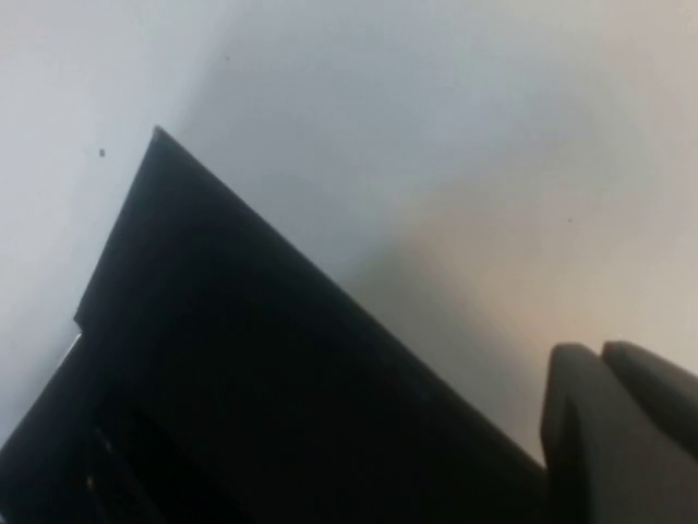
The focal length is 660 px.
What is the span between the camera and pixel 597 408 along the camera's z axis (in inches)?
3.61

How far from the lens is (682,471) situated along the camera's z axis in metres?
0.08

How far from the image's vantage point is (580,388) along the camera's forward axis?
0.325 feet

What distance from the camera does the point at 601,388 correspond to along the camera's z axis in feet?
0.32

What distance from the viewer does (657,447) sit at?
82mm

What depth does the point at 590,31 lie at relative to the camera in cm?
19.5

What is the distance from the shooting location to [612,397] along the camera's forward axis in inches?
3.72

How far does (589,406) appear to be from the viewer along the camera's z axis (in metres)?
0.09

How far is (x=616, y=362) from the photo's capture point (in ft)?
0.35
